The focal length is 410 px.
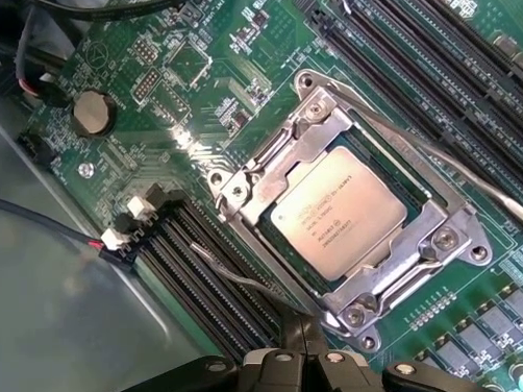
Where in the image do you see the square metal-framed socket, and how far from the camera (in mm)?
(246, 185), 173 mm

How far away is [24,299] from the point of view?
169 millimetres

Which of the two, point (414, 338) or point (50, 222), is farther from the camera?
point (50, 222)

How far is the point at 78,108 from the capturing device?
0.198m

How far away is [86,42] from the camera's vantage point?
200mm

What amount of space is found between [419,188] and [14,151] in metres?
0.191

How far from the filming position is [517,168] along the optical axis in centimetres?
14.4

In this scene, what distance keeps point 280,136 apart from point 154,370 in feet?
0.367

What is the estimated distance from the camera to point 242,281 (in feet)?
0.589

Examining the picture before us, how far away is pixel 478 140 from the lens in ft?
0.480

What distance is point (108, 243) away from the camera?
181 mm

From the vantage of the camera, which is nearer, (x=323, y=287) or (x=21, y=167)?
(x=323, y=287)

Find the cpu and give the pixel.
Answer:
(344, 215)

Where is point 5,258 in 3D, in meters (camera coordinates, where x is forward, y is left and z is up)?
(0.170, 0.107, -0.026)

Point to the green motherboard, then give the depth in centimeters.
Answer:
[197, 66], 18.3 centimeters

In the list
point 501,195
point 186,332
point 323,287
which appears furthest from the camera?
point 186,332

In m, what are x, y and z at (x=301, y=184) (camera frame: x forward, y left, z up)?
(0.164, -0.016, 0.005)

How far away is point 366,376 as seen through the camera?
0.089 meters

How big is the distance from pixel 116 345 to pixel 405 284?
123mm

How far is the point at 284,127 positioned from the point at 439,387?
111mm
